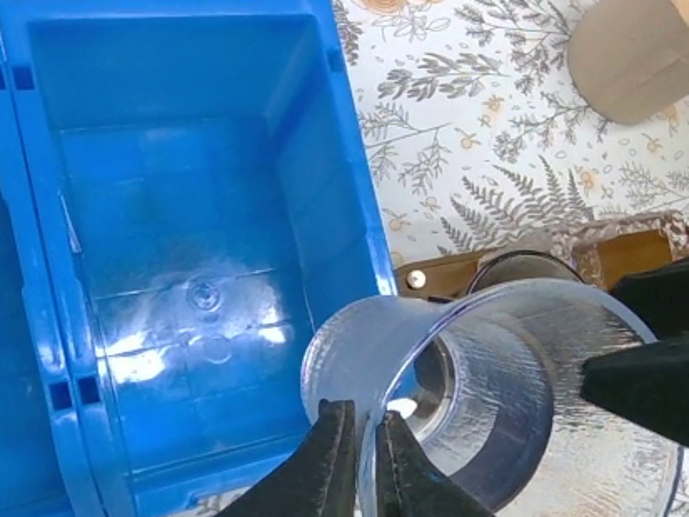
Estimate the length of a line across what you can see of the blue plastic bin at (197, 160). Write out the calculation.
Real span ≈ 14.8 cm
Edge pixels: (51, 263), (373, 198)
Span in the image = √((373 − 51)² + (263 − 198)²) = 328 px
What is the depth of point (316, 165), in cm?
36.0
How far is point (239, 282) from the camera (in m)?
0.41
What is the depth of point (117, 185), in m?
0.39
